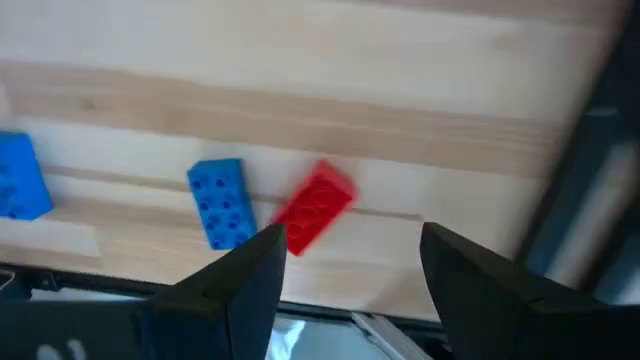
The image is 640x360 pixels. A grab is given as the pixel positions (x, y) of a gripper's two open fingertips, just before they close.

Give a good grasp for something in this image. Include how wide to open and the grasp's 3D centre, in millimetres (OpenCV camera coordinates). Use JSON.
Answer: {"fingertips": [[185, 197], [270, 197]], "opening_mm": 66, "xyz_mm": [-72, 13, 239]}

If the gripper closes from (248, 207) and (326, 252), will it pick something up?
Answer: No

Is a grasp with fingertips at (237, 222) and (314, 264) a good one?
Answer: No

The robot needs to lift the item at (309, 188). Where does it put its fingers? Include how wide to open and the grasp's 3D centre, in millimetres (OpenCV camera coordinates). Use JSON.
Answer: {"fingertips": [[280, 183], [337, 226]], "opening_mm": 54, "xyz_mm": [-11, 19, 237]}

